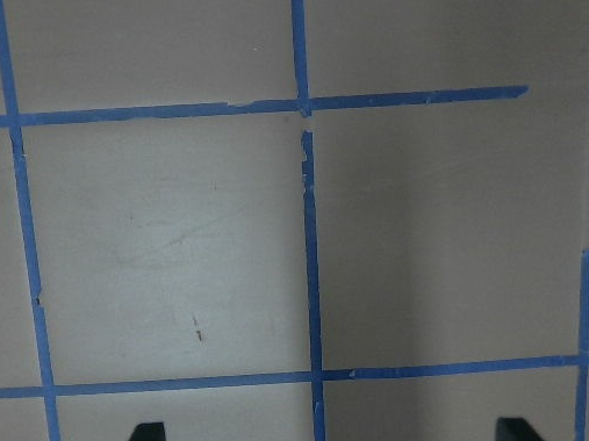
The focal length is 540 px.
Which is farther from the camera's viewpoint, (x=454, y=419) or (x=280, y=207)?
(x=454, y=419)

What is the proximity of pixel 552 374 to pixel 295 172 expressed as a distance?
296 millimetres

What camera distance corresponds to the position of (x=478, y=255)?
18.49 inches

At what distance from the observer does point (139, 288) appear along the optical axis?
465 millimetres

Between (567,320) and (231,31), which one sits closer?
(231,31)

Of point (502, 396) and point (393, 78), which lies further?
point (502, 396)

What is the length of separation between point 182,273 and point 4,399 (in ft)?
0.664

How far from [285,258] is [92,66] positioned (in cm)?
22.3

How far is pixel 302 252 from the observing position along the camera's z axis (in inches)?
18.31

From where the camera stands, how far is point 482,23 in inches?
17.44

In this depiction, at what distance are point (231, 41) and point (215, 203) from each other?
5.23 inches

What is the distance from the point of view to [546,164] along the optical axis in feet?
1.510

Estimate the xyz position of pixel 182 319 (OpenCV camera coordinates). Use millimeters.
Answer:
(-98, 88, 470)

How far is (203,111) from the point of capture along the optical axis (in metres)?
0.447

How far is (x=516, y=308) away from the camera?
477mm

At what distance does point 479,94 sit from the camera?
45.1cm

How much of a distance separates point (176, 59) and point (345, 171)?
166 mm

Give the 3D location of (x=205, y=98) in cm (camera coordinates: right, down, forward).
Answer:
(-7.3, -10.1, 44.5)

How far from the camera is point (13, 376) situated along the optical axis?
47.3 centimetres

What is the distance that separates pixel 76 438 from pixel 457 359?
35.4 centimetres

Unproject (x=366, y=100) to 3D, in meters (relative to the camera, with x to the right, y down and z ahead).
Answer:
(0.059, -0.099, 0.449)
